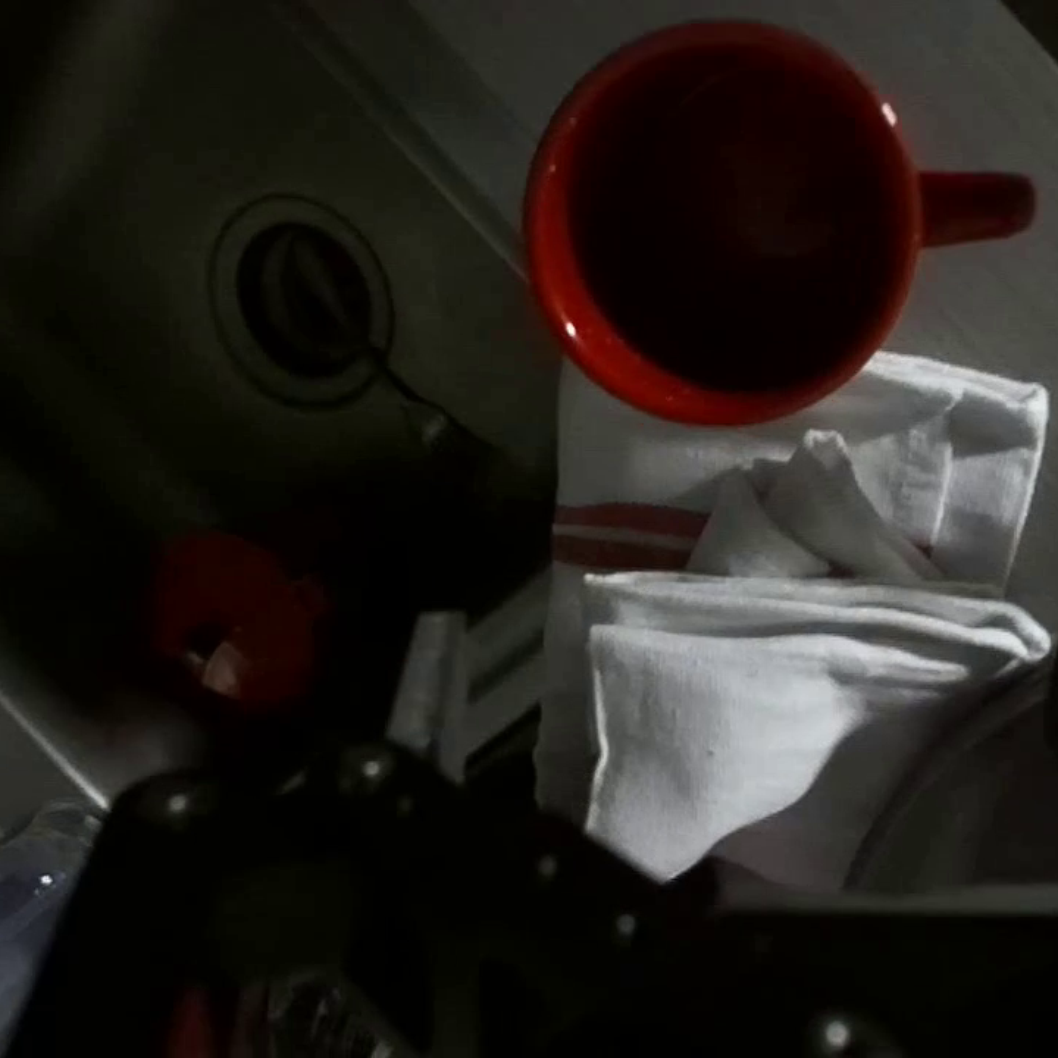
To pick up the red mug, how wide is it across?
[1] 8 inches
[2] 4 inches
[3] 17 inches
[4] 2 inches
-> [2] 4 inches
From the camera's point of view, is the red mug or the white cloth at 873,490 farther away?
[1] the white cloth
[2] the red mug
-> [1] the white cloth
